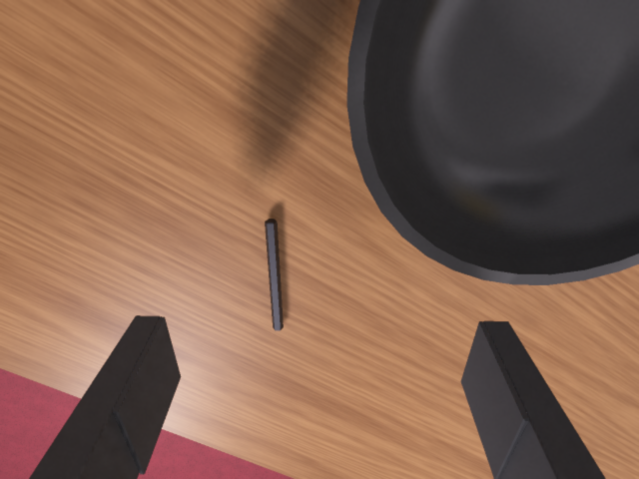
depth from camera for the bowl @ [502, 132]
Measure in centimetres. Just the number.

9.5

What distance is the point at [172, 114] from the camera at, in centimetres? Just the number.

9.8

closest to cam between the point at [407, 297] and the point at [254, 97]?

point at [254, 97]

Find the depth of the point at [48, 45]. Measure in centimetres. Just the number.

9.0

